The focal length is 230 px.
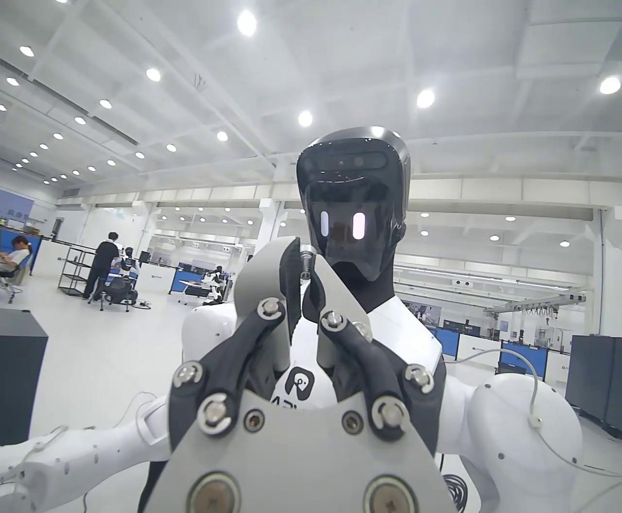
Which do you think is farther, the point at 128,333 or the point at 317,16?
the point at 128,333

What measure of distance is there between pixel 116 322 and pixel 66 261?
2.42 meters

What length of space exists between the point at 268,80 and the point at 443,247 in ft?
17.62

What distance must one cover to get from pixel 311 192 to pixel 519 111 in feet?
14.51

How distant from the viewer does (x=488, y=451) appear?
225 mm

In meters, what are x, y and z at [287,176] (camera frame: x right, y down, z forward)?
(-0.358, -1.981, 5.495)

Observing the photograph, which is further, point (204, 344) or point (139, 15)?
point (139, 15)

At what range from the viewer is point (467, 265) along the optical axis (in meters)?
5.66

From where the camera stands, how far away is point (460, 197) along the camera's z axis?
432.7 centimetres

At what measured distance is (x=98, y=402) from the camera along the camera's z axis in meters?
1.85

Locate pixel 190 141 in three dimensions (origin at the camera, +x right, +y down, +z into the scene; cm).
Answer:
(-247.9, -260.3, 498.7)

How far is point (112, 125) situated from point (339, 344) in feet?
22.93

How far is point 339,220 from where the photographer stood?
330mm

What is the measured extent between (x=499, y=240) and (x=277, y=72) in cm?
588.9

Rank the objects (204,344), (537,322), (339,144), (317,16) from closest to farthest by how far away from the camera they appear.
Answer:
1. (339,144)
2. (204,344)
3. (317,16)
4. (537,322)

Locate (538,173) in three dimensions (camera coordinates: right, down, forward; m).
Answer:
(4.180, -1.538, 3.825)

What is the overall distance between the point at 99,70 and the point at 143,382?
4916 mm

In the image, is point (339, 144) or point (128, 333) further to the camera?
point (128, 333)

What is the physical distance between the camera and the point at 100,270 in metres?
4.44

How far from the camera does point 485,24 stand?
217.6 cm

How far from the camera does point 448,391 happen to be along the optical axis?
0.27 m

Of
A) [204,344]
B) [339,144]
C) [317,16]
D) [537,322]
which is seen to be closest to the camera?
[339,144]

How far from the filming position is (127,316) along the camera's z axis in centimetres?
434.2
